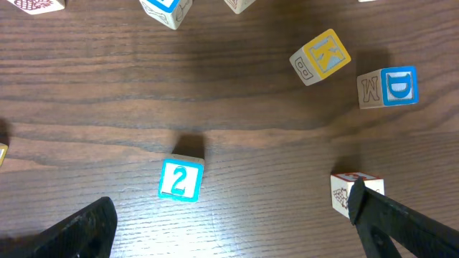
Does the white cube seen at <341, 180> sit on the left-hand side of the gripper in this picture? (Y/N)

N

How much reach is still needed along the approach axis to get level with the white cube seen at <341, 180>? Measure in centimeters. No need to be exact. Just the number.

8

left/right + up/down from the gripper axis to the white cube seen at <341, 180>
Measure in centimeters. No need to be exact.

9 right, 5 down

